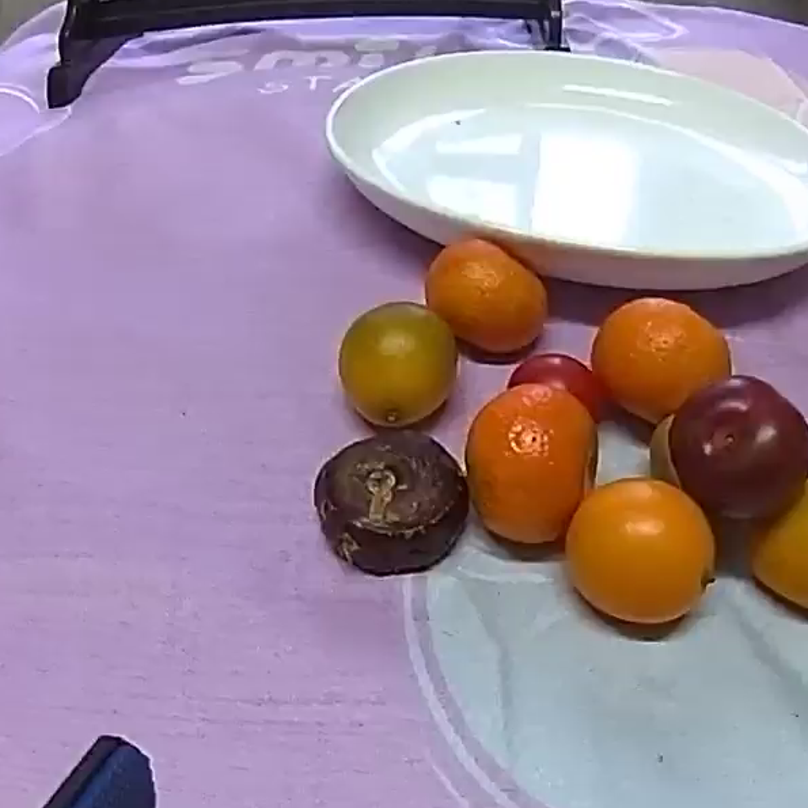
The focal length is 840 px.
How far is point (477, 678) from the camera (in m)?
0.208
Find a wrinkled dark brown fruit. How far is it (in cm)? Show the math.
Pixel: (387, 493)
Endpoints: (322, 527), (465, 480)
Span in pixels = √((465 - 322)² + (527 - 480)²) = 151 px
Physical span ≈ 4.1 cm
Distance from the camera = focal length × physical span / span in pixels = 840 × 4.1 / 151 = 22.8 cm
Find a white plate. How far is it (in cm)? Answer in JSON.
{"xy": [622, 174], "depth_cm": 38.9}
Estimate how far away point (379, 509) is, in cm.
22.0
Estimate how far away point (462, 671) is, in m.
0.209
